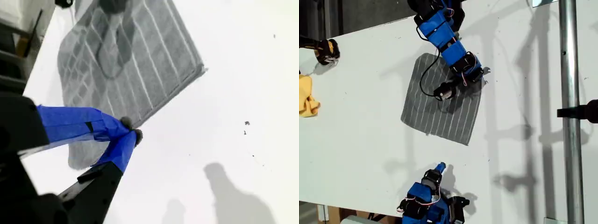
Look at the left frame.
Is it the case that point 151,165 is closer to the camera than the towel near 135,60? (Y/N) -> Y.
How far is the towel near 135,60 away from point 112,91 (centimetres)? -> 6.6 centimetres.
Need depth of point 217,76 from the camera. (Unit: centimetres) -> 20.8 centimetres.
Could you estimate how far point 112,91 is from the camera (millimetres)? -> 334 millimetres.
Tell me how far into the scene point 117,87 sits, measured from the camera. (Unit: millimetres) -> 326 millimetres.
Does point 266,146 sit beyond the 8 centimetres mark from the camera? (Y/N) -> Y.
